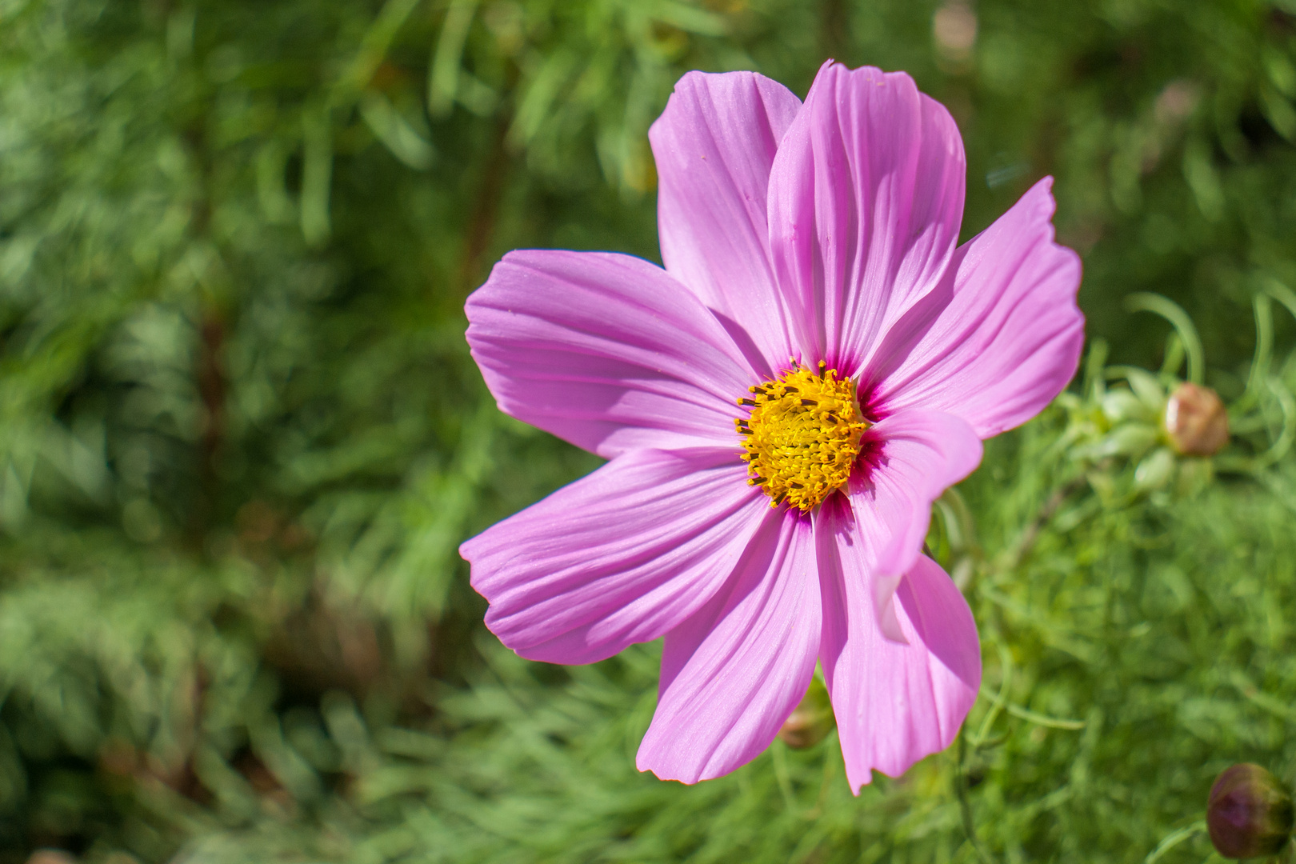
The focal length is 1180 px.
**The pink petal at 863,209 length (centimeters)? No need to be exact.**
3

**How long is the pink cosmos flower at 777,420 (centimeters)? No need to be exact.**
8

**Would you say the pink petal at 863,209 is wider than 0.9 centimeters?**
Yes

